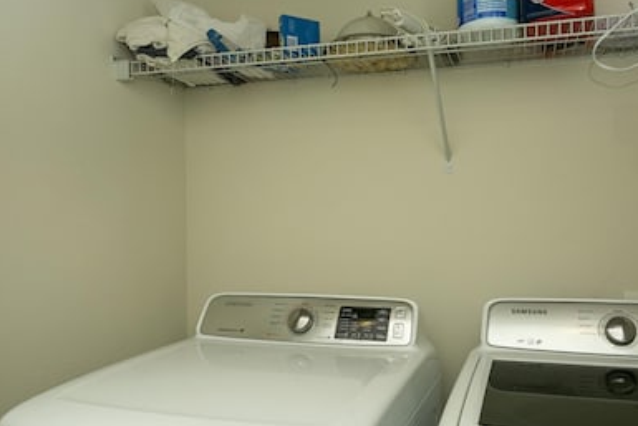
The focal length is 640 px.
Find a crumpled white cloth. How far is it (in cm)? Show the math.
Position in the image: (189, 30)
Edge pixels: (118, 30), (264, 32)
Size in the image = √((264 - 118)² + (32 - 30)²) = 146 px
Real size ≈ 38.6 cm
Distance from the camera = focal length × real size / size in the image = 640 × 38.6 / 146 = 169.2 cm
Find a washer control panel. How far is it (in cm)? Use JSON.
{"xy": [632, 327], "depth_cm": 150.9}
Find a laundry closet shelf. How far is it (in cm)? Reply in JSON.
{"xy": [501, 43], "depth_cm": 157.6}
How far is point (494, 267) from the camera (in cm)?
181.9
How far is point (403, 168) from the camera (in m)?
1.884
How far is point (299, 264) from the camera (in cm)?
198.0
